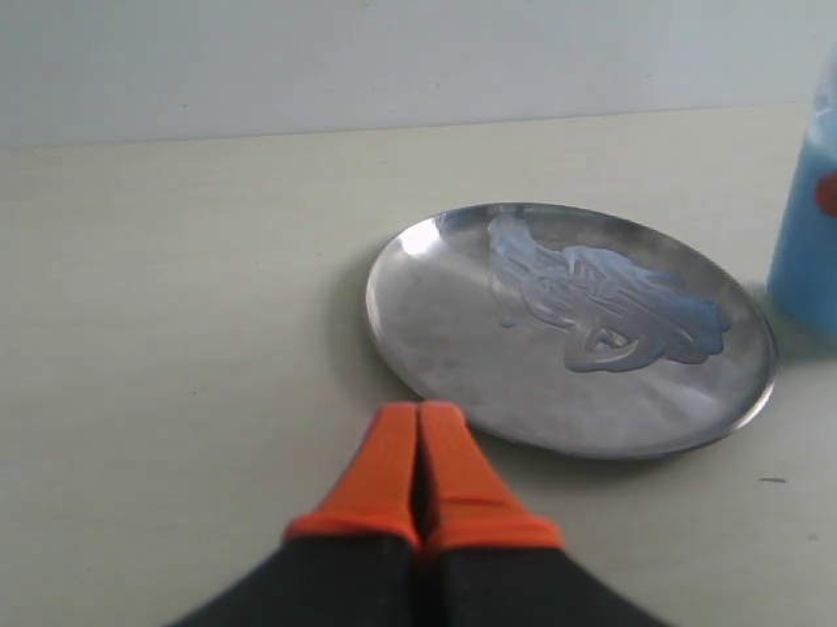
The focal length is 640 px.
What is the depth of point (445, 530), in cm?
7.8
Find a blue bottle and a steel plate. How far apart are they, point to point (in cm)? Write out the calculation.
Blue bottle: at (810, 222), depth ≈ 38.4 cm
Steel plate: at (445, 340), depth ≈ 39.3 cm
Difference in the image plane ≈ 22.6 cm
Depth difference = 39.3 - 38.4 = 0.9 cm
Straight-line distance = sqrt(difference in the image plane^2 + depth difference^2) = sqrt(22.6^2 + 0.9^2) = 22.6 cm
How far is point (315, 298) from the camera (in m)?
0.430
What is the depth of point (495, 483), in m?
0.089
